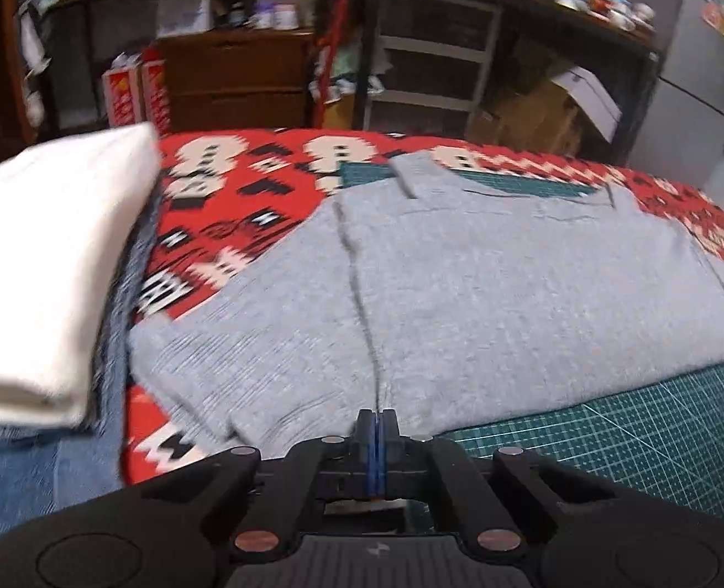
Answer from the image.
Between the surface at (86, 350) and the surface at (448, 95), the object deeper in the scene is the surface at (448, 95).
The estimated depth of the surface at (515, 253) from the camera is 0.29 m.
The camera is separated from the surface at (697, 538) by 0.04 m.
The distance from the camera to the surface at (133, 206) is 0.22 m.
